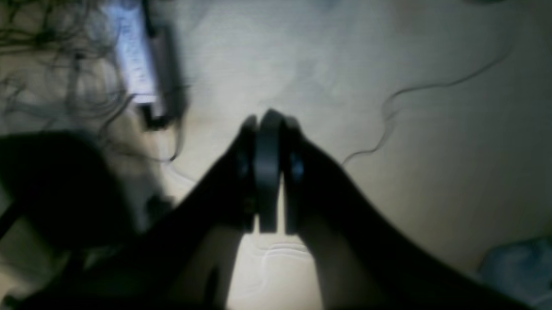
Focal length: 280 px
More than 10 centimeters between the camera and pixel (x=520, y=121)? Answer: yes
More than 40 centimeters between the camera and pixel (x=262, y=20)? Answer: no
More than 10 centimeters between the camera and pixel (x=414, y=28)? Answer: yes
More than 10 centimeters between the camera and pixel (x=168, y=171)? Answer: yes
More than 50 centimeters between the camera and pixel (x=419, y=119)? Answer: no
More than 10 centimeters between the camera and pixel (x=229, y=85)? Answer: yes
